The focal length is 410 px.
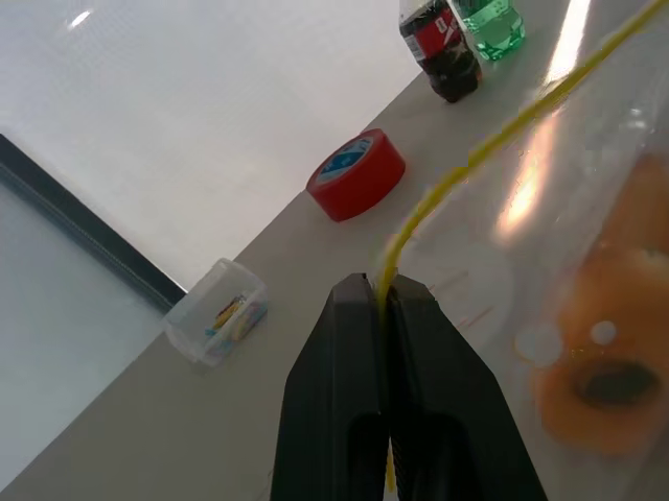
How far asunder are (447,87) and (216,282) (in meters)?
0.39

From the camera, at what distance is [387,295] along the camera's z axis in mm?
83

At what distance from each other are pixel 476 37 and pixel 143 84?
22.58 inches

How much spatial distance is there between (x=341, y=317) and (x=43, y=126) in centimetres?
84.9

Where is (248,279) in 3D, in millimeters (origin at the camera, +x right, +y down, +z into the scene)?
(-103, 29, 491)

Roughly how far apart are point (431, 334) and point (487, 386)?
0.47 inches

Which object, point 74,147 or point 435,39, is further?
point 74,147

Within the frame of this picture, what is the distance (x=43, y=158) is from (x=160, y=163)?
19.2 cm

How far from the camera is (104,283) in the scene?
80.8cm

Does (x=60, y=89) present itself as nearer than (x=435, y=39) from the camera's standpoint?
No

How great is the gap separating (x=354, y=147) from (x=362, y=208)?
0.280 ft

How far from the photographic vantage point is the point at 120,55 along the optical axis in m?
0.72

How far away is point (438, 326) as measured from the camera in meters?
0.07

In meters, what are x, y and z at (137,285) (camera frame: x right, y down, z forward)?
(-0.398, 0.062, 0.832)

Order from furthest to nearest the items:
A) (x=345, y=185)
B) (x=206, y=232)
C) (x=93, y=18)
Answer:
(x=206, y=232) > (x=93, y=18) > (x=345, y=185)

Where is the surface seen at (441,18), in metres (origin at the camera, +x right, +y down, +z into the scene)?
(0.125, -0.280, 0.486)

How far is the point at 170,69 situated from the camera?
76.1 centimetres

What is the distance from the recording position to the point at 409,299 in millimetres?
78

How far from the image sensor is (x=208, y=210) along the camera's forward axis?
0.86 metres

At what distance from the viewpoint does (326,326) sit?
0.249ft

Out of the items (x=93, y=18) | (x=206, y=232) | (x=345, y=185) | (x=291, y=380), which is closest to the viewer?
(x=291, y=380)

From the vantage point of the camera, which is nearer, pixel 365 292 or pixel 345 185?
pixel 365 292

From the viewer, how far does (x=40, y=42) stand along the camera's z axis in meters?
0.68
